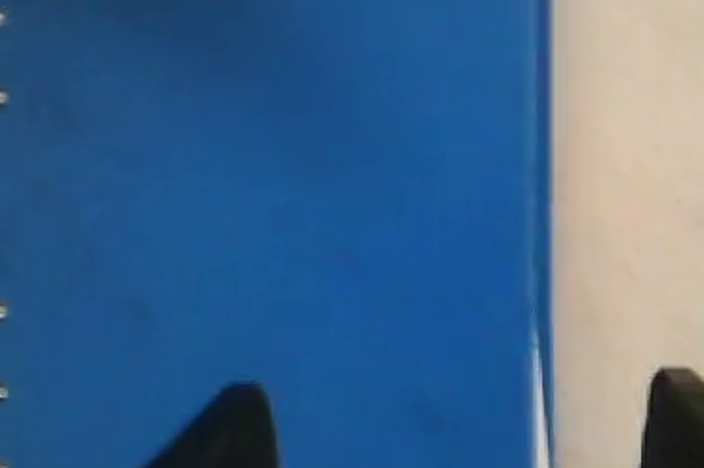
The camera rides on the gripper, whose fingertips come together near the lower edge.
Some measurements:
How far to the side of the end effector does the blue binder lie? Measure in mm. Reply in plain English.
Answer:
I'd say 42 mm left.
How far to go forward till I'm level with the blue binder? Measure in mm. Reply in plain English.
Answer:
Something like 87 mm.
